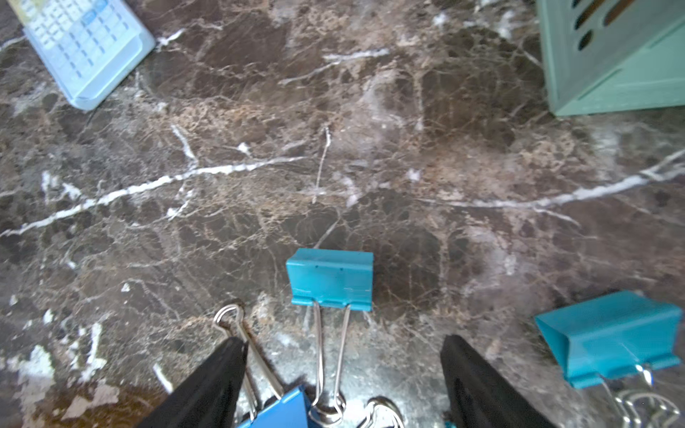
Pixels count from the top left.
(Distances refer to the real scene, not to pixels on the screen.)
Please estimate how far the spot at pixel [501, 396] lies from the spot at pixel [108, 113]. That's roughly 11.8 inches.
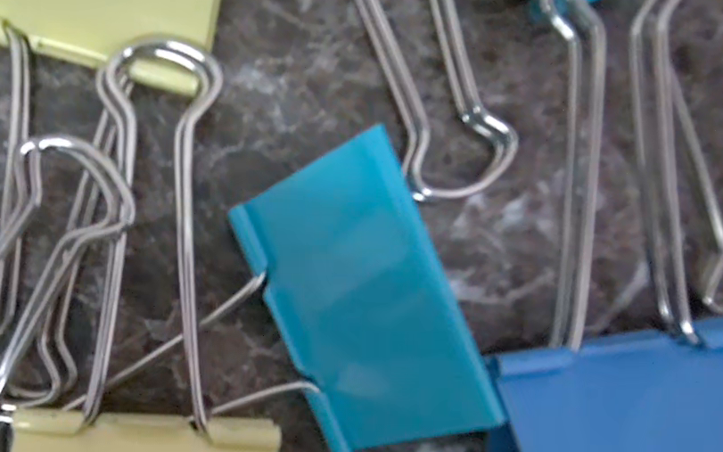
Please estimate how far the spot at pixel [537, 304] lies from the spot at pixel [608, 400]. That's roughly 0.9 inches.
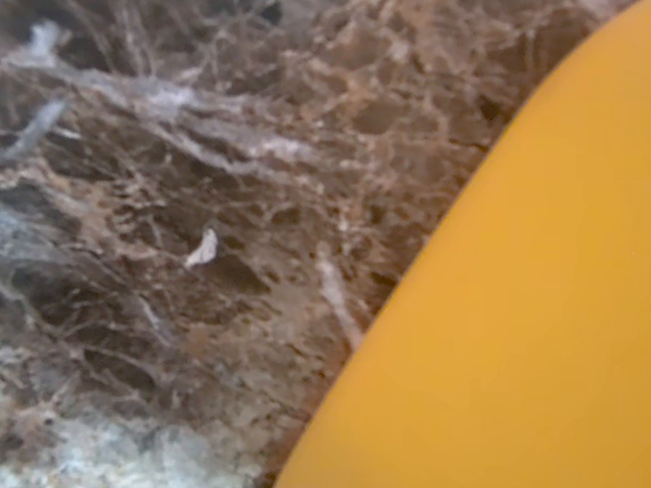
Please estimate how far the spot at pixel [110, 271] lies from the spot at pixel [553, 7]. That's roughly 3.1 inches.
